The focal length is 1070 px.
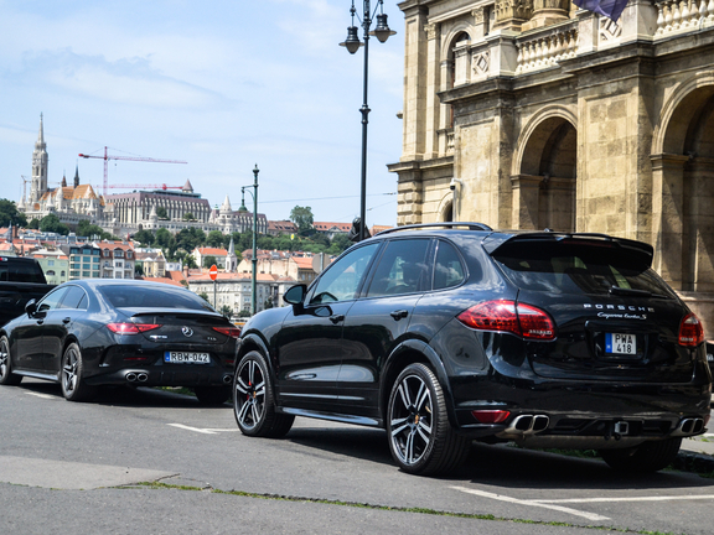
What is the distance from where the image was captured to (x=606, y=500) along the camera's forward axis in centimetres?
630

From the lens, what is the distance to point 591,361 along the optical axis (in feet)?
22.1

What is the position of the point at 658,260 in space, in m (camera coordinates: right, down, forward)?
(6.11, -0.14, 21.62)

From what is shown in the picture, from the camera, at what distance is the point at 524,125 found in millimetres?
25834

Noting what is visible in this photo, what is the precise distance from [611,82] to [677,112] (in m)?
1.59

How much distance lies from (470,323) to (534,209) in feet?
65.7

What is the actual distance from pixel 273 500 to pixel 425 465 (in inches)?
55.3

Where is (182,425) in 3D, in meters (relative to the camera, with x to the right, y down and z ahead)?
(-1.60, 1.45, 9.85)

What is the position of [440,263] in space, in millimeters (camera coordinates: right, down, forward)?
(585, -30, 7486)

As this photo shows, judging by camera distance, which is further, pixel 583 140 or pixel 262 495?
pixel 583 140

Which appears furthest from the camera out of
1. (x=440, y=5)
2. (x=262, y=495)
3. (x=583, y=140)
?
(x=440, y=5)

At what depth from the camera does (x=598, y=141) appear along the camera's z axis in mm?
22558

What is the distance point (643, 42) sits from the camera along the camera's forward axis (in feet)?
69.9

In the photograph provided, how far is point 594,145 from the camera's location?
2265 cm

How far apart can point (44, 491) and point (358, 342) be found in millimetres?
2719

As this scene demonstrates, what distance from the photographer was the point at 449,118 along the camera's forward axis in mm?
37749

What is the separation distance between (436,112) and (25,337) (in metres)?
26.1

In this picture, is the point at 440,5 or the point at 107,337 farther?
the point at 440,5

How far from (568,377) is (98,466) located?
3.03 meters

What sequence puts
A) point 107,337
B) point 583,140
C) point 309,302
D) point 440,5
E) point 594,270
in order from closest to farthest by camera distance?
point 594,270 < point 309,302 < point 107,337 < point 583,140 < point 440,5

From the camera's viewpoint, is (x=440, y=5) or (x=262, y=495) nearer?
(x=262, y=495)

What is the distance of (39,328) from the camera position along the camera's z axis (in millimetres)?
13590

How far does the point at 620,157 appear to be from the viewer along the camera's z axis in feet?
72.4
